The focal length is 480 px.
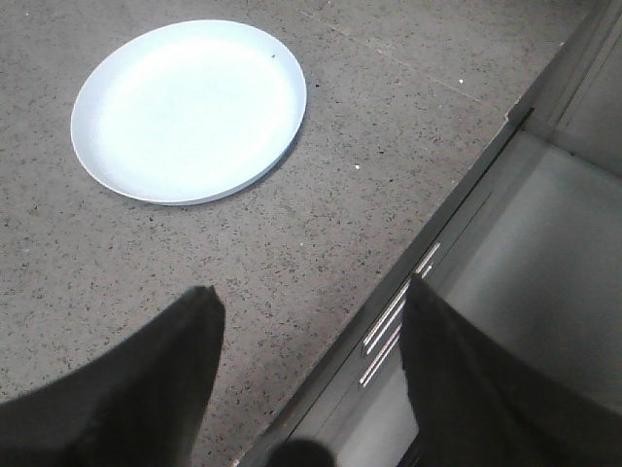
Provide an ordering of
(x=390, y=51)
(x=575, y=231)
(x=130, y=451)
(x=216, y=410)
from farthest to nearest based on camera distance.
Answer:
(x=575, y=231) > (x=390, y=51) > (x=216, y=410) > (x=130, y=451)

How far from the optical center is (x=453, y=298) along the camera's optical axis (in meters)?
1.168

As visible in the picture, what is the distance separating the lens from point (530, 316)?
1.135 metres

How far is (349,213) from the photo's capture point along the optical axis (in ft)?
1.106

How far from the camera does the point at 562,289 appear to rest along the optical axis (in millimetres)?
1162

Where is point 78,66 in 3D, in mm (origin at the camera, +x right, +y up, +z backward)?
(-210, 130, -432)

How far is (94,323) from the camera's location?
31.1cm

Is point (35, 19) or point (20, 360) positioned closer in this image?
point (20, 360)

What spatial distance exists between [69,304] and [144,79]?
0.198 metres

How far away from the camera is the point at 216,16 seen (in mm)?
452

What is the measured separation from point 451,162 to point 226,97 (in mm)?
188

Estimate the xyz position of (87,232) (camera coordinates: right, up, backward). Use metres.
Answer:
(-0.161, -0.014, -0.345)

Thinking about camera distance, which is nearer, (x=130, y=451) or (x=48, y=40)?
(x=130, y=451)

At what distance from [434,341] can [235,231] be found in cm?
25.0

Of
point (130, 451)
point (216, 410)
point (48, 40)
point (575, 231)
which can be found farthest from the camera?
point (575, 231)

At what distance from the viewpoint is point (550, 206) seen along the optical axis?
126.8cm

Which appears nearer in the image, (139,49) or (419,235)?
(419,235)

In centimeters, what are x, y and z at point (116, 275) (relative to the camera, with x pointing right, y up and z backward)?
(-13.3, -4.3, -32.6)

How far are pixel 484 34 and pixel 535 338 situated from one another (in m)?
0.906

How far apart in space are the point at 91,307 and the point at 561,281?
1144 millimetres

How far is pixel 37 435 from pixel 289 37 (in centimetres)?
41.3

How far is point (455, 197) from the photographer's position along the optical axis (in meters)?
0.367

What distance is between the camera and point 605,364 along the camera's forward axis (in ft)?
3.524
